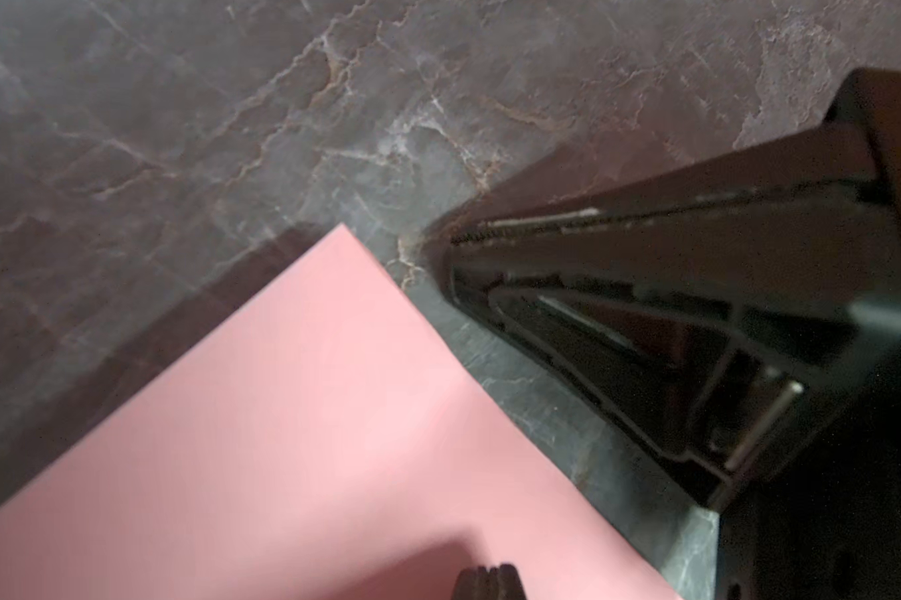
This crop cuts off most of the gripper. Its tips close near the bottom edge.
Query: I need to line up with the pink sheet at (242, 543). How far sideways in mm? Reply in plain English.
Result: 48 millimetres left.
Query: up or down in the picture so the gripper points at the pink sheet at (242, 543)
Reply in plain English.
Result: It has to go up to point at the pink sheet at (242, 543).
